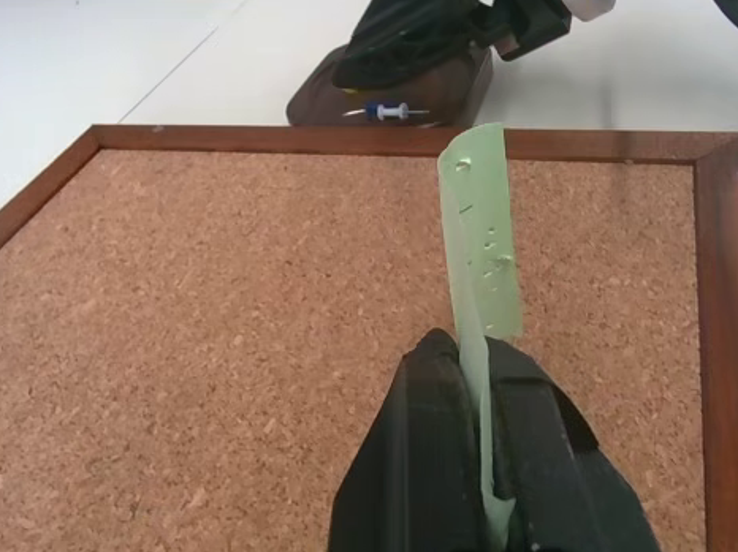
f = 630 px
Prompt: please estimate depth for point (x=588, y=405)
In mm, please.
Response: 152mm

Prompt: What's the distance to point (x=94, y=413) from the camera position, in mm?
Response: 183mm

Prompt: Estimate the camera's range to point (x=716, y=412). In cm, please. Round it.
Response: 14cm

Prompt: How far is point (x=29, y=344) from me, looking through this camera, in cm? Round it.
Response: 21cm

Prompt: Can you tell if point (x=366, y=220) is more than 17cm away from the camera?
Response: Yes

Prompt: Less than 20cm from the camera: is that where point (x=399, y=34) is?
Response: No

